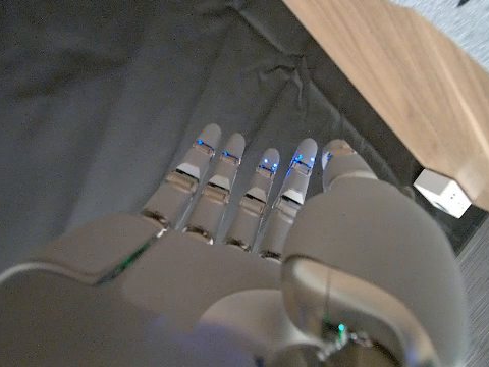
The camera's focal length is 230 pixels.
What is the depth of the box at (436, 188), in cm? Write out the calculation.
Actual size ≈ 13.0 cm
Edge pixels: (418, 178), (467, 207)
Size in pixels = √((467 - 418)² + (207 - 178)²) = 57 px
Depth = focal length × actual size / size in pixels = 230 × 13.0 / 57 = 52.5 cm
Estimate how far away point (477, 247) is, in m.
1.318
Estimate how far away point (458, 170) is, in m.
0.442
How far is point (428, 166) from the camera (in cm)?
52.7
